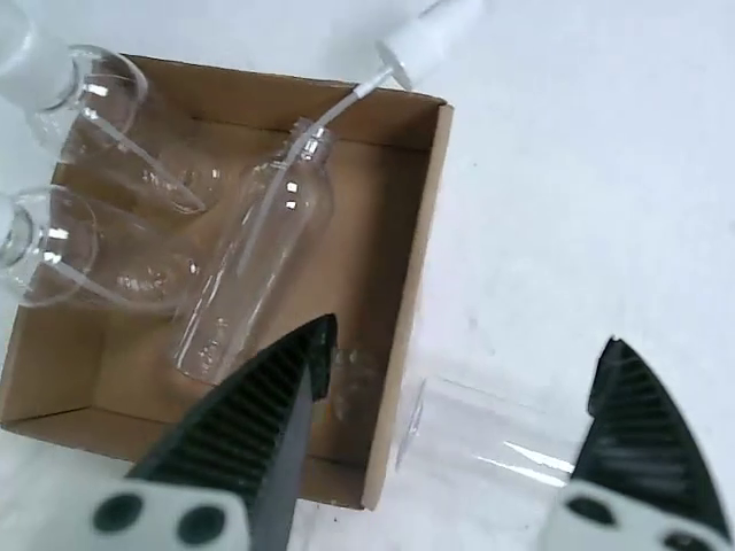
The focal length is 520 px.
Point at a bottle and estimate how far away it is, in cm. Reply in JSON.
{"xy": [254, 261], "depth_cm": 24.3}
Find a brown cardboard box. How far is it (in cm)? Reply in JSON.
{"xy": [90, 383], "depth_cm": 25.6}
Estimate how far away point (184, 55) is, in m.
0.275
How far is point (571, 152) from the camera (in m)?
0.239
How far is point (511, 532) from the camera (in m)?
0.224
